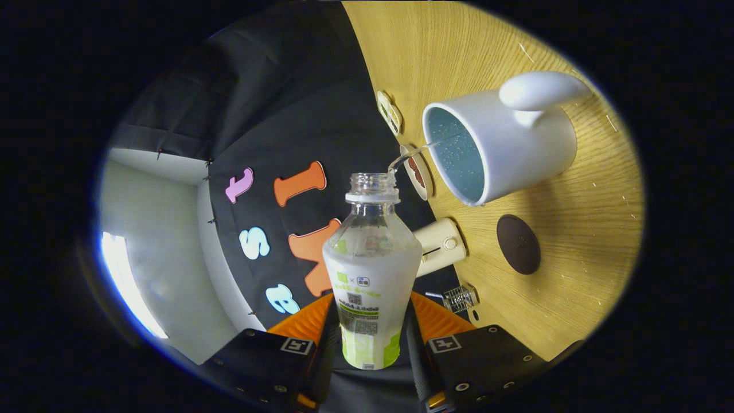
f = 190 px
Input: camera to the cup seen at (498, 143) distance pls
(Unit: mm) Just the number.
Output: 75
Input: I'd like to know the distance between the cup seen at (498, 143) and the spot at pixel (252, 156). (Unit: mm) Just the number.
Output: 1207
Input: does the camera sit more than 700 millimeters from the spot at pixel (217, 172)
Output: yes
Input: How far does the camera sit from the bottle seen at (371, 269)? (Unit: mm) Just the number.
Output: 86
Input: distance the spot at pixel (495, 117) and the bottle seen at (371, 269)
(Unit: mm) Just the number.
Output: 116
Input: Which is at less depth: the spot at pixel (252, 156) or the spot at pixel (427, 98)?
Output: spot at pixel (427, 98)
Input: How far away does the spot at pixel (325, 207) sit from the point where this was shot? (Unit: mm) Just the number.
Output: 801
